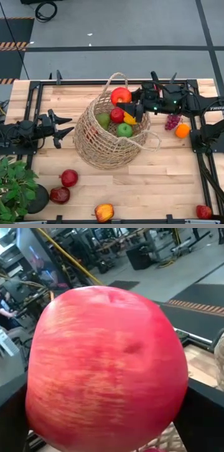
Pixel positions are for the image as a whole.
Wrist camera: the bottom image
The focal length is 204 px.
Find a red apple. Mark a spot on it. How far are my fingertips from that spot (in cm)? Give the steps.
Where the fingertips would meet: pixel (103, 375), depth ≈ 10.9 cm
Red apple: pixel (106, 365), depth ≈ 6.8 cm
Forward = object depth - fingertip depth = 6.8 - 10.9 = -4.1 cm
Right of the fingertips ≈ -0.3 cm
Down from the fingertips ≈ -1.0 cm
Distance = √(forward² + right² + down²) = √((-4.1)² + (-0.3)² + (-1.0)²) = 4.2 cm
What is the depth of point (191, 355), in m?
0.620
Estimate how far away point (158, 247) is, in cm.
420.0
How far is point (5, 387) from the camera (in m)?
0.080
